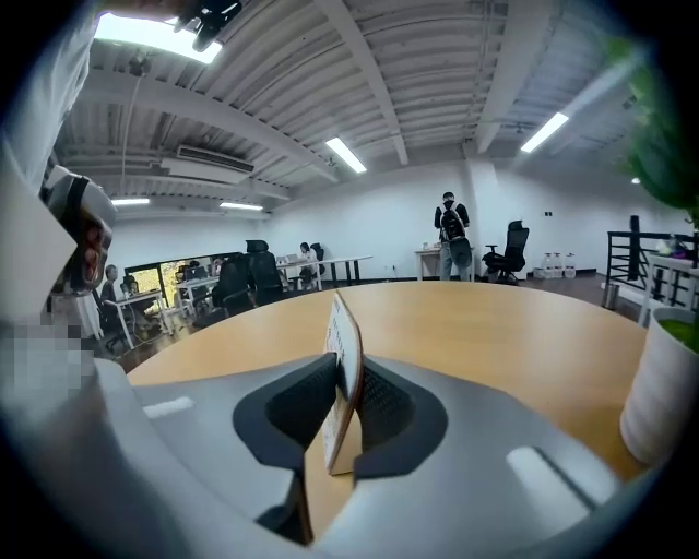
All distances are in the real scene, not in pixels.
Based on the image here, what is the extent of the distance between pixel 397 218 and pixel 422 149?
179.5 cm

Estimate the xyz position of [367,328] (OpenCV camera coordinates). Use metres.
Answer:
(0.045, 0.122, 0.363)

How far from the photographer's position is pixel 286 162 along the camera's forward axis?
10.382ft

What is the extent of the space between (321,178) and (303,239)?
186.2 cm

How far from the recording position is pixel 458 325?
0.31 meters

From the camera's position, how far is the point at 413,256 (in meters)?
3.69

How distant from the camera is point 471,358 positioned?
0.674ft

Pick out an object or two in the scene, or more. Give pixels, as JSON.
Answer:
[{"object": "card stand", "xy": [346, 333]}]

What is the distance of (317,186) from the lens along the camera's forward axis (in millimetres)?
4319

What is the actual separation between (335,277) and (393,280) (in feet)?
5.47

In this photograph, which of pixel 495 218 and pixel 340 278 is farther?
pixel 340 278

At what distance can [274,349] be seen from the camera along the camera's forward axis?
0.960 feet

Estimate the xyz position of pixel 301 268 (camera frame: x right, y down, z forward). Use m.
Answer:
(-1.129, -0.163, 3.956)

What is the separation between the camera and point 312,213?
4.54 metres

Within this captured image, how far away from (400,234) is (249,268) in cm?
320.8

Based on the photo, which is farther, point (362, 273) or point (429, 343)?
point (362, 273)

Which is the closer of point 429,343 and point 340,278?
point 429,343

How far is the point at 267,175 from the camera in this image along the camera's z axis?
3548 mm
